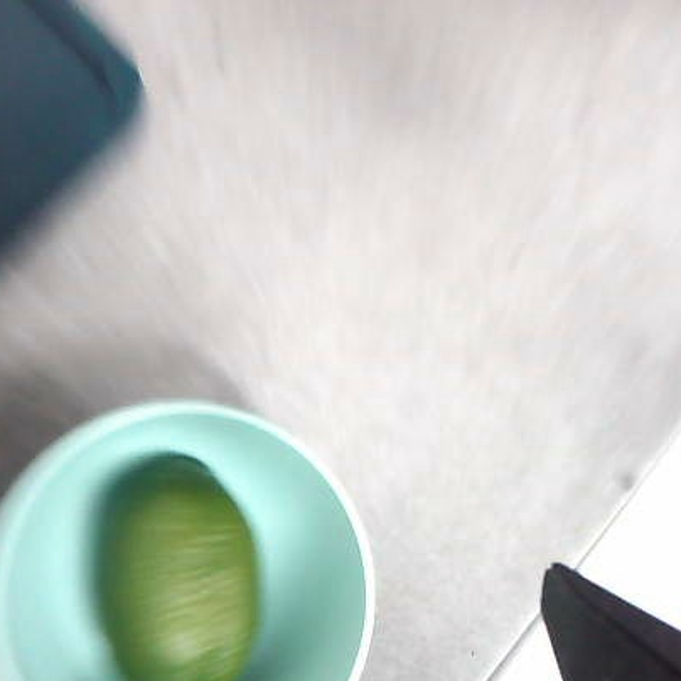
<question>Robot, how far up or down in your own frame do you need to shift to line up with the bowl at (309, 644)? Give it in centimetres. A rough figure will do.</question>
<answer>10 cm down</answer>
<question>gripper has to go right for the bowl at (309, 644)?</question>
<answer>yes</answer>
